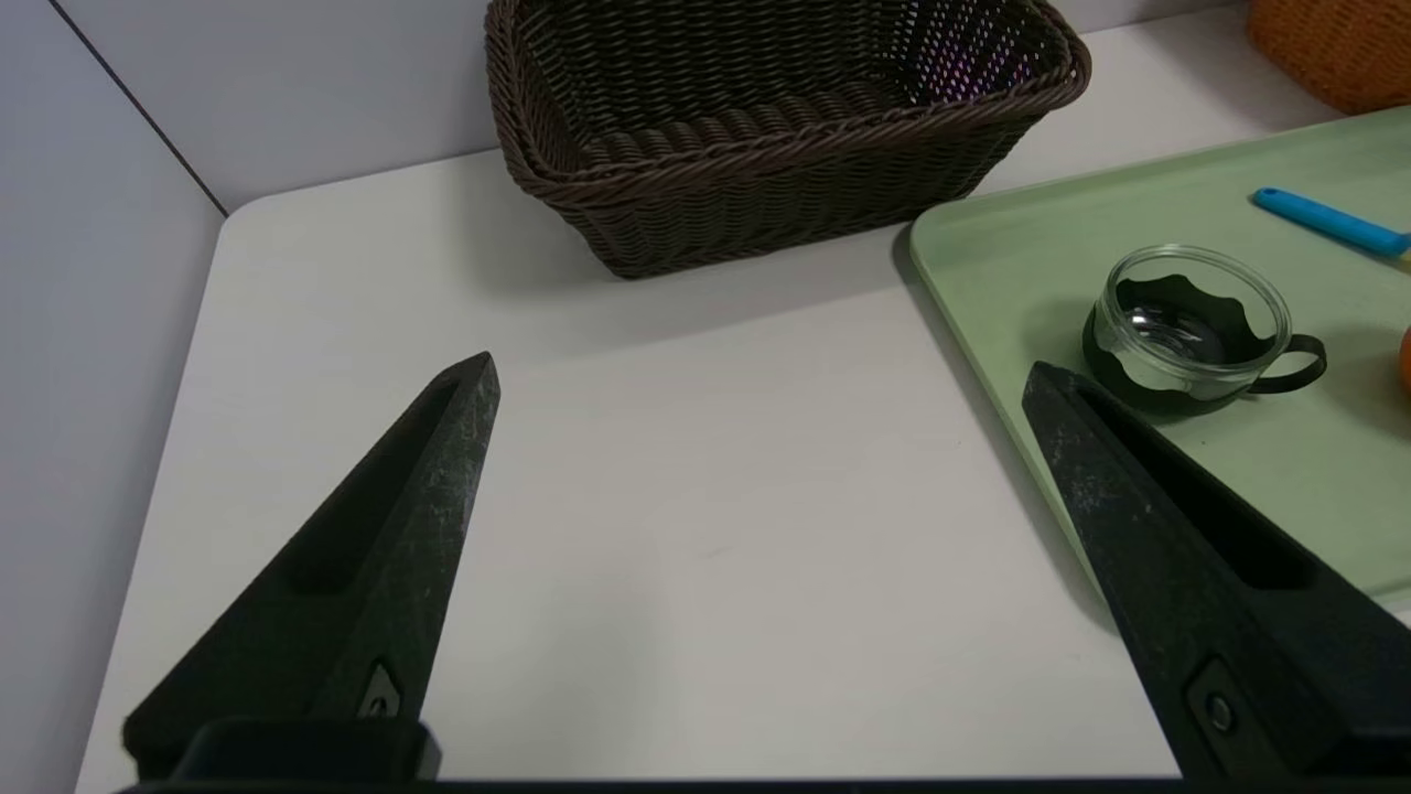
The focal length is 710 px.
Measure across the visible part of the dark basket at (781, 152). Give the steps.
True size ≈ 26.6 cm
Opposite edges: (499, 138), (1018, 138)
Apparent size = 1018 - 499 = 519 px
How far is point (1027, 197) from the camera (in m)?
0.424
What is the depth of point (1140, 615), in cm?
9.2
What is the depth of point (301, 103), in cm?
45.5
